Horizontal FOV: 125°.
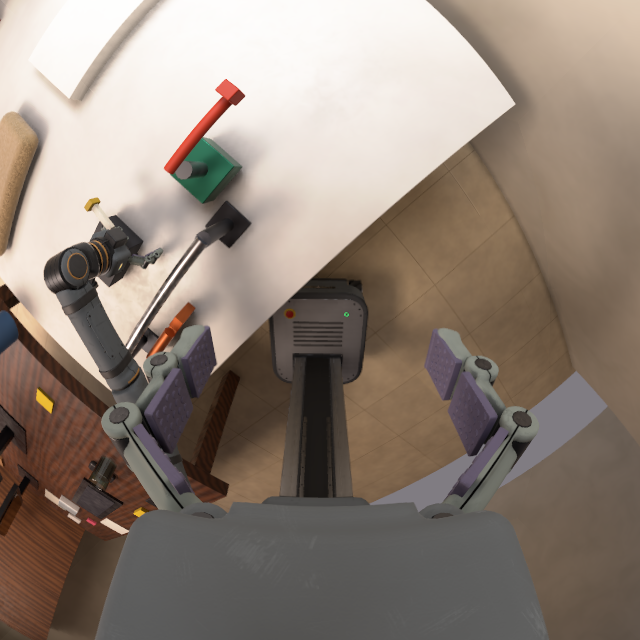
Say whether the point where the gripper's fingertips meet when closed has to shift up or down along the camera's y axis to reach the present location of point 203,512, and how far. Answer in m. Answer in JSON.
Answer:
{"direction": "down", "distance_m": 0.030}

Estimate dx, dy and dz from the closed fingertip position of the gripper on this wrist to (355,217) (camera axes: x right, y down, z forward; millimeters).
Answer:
(68, -210, 400)

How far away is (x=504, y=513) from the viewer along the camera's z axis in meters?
2.234

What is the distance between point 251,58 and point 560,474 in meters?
3.764

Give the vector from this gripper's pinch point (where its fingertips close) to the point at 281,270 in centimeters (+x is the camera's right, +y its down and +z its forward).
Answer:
(-7.9, -11.4, 45.1)

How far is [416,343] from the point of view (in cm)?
155.3

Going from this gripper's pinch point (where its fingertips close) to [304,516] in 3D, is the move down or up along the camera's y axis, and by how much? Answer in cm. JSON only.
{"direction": "down", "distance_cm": 2.5}

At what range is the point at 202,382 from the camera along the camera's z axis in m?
0.123

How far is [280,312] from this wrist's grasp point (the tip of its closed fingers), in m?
1.059

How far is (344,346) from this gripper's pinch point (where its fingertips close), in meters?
1.132

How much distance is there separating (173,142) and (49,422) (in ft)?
4.119

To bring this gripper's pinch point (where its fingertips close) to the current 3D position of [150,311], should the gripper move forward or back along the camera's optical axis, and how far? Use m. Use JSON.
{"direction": "forward", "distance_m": 0.325}

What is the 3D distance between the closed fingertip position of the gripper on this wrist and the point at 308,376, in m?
1.037

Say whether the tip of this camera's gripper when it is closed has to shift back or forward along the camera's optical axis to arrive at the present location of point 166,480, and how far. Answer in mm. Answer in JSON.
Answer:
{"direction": "back", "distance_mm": 79}

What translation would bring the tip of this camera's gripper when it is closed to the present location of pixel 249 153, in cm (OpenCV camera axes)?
(-13.3, -32.5, 33.8)

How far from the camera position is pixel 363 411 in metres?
1.795

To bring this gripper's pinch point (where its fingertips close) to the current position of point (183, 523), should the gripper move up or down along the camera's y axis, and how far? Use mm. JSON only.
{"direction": "down", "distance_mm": 24}

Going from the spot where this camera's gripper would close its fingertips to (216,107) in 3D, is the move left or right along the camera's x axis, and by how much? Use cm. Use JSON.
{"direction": "left", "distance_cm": 13.2}

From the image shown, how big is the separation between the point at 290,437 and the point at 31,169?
3.666 ft

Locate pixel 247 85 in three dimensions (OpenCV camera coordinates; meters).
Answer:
(-0.135, -0.436, 0.411)
